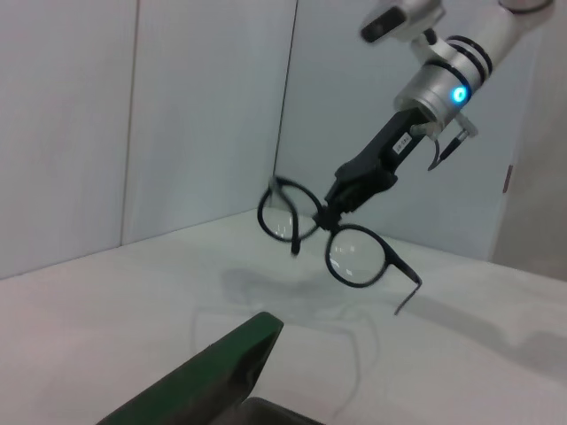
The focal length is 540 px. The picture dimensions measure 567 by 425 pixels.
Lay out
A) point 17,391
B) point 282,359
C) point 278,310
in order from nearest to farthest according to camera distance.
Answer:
1. point 17,391
2. point 282,359
3. point 278,310

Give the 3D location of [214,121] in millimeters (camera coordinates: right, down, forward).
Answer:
(-89, -133, 768)

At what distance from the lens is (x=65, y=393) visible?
1.213ft

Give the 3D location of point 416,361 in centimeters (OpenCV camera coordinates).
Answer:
(12.4, 13.2, 48.5)

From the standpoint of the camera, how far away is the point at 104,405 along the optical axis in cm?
36.3

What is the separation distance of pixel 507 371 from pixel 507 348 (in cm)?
5.4

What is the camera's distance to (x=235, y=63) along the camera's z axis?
0.778 m

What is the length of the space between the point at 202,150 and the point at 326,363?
0.398 metres

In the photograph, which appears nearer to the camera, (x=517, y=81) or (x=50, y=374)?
(x=50, y=374)

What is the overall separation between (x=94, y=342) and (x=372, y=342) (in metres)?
0.249

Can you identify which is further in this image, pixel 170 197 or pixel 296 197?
pixel 296 197

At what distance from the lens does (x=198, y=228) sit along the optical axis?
2.582 ft

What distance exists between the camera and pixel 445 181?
852 mm

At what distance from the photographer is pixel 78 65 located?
0.532m

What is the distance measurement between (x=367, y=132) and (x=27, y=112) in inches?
21.59

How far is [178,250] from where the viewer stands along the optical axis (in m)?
0.684

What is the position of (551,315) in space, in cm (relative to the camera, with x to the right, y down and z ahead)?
(32.4, 12.0, 64.5)

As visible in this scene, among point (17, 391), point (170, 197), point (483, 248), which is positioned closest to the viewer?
point (17, 391)

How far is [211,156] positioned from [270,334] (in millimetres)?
491

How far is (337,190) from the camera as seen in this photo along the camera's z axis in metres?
0.541

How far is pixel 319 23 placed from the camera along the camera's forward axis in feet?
2.949

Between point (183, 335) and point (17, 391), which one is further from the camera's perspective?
point (183, 335)

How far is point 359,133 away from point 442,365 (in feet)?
1.620
